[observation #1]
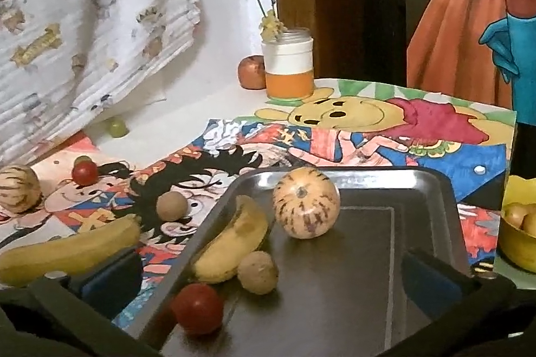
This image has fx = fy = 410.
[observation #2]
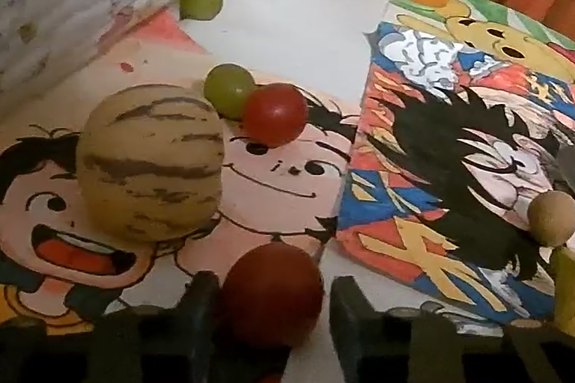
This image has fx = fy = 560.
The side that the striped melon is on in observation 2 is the left.
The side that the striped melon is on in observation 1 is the left.
